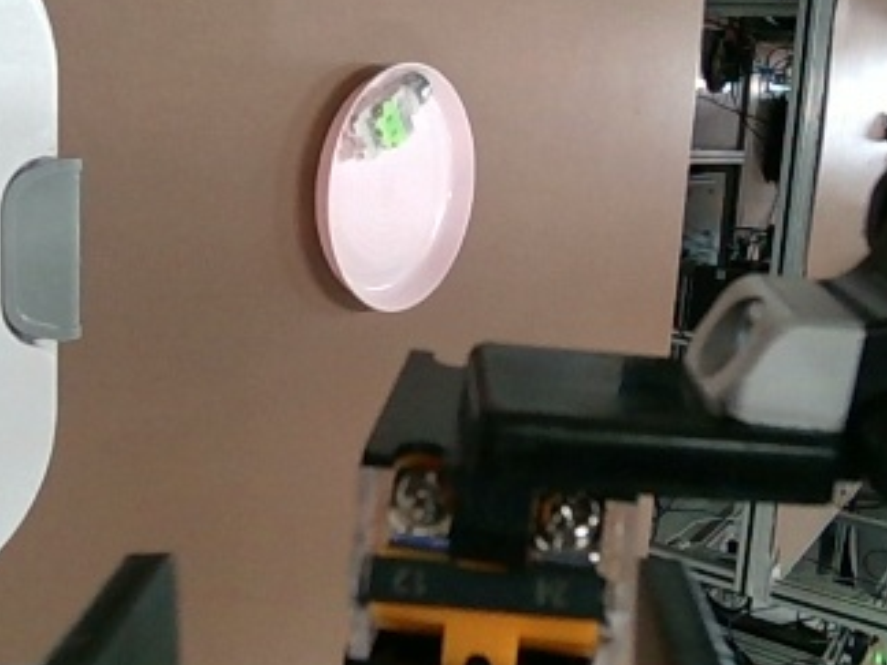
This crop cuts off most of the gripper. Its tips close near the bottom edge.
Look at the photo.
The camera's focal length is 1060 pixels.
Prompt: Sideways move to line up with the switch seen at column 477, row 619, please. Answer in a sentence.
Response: Taken left-right from the claw, the switch seen at column 477, row 619 is located 0.011 m right.

